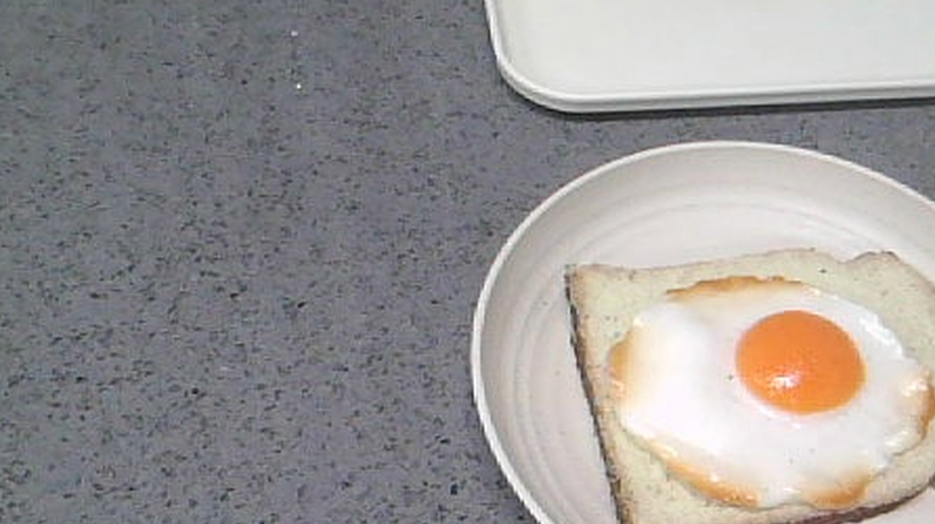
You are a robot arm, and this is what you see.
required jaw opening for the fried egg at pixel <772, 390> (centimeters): 8.9
